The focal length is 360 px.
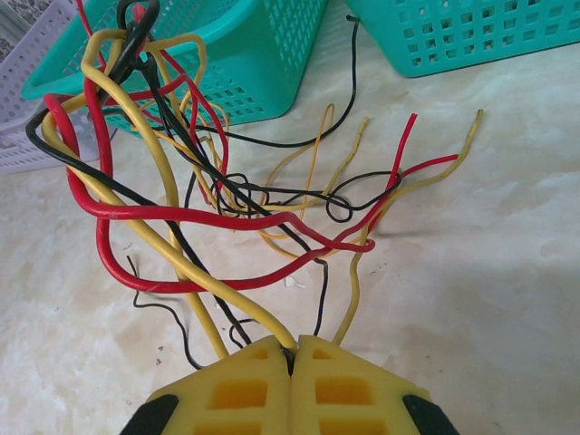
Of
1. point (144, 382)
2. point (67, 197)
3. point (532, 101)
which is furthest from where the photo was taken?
point (67, 197)

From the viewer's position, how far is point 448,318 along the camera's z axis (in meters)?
0.171

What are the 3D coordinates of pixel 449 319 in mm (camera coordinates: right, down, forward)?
(76, 47, 171)

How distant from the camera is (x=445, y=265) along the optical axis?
184mm

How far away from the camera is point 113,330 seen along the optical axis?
26.8 cm

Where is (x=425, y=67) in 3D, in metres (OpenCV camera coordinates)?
(0.092, -0.105, 0.242)

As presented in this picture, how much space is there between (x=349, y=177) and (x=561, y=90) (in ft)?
0.427

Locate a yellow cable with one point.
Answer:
[159, 244]

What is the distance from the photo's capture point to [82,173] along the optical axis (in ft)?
0.266

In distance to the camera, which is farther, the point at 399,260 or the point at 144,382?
the point at 144,382

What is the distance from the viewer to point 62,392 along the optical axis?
259 mm

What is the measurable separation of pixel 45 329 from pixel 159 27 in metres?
0.350

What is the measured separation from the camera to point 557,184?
0.178 m

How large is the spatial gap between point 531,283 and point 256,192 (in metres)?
0.181

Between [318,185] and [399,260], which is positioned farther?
[318,185]

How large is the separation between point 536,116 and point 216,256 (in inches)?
8.65

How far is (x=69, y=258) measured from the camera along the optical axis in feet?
1.120

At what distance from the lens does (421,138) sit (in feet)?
0.752
